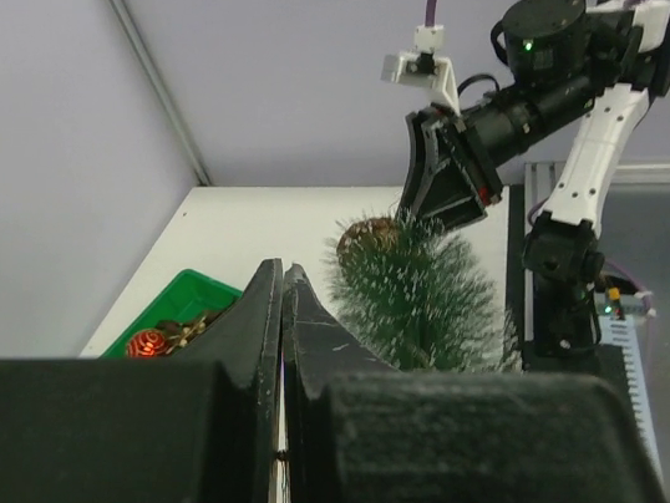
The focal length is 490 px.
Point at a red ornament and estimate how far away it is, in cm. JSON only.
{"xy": [148, 343], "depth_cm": 77.1}
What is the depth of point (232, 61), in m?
0.974
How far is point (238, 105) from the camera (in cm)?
104.5
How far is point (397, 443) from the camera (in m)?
0.030
